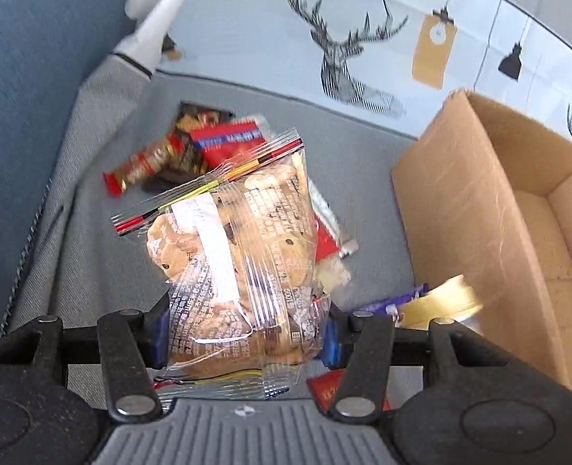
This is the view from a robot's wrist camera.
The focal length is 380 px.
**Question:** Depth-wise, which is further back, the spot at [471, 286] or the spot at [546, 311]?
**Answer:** The spot at [471, 286].

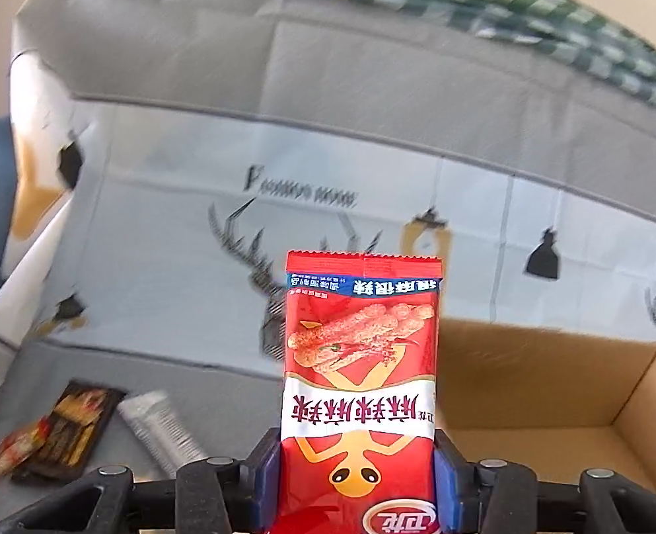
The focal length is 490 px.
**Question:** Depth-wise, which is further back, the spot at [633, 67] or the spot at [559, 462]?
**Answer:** The spot at [633, 67].

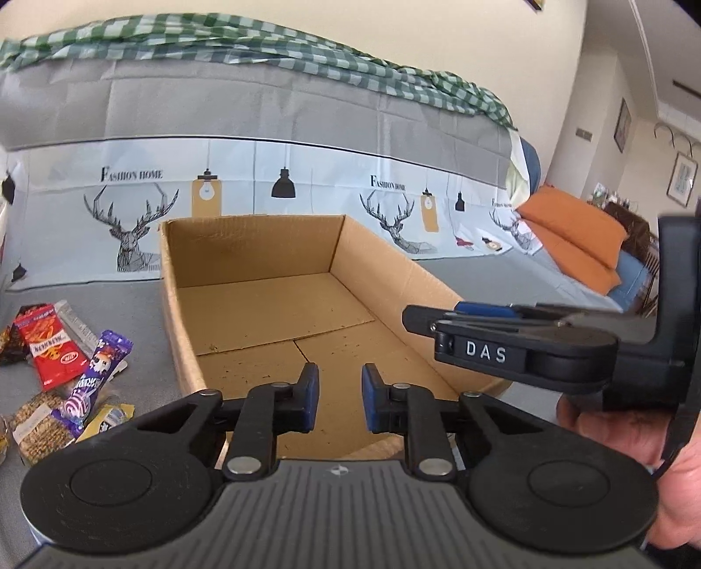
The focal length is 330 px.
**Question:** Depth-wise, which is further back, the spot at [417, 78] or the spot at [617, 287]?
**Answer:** The spot at [617, 287].

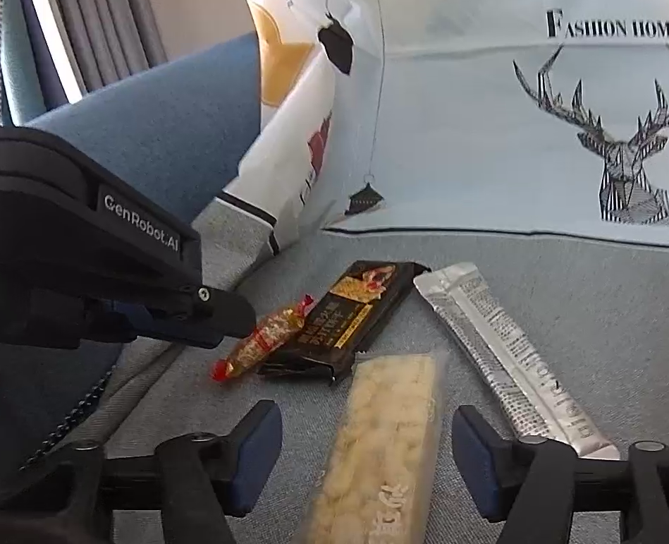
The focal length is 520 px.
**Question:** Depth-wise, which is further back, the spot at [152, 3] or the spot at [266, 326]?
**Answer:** The spot at [152, 3].

